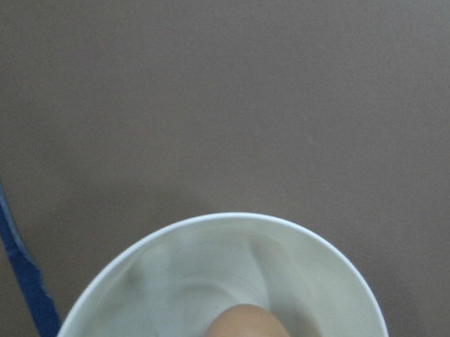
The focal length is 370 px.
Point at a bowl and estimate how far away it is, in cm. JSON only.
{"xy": [149, 307], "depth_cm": 16.2}
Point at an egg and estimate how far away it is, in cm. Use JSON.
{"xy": [245, 334], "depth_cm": 15.4}
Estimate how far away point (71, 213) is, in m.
0.16
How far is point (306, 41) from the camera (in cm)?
18.3
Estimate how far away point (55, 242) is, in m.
0.16
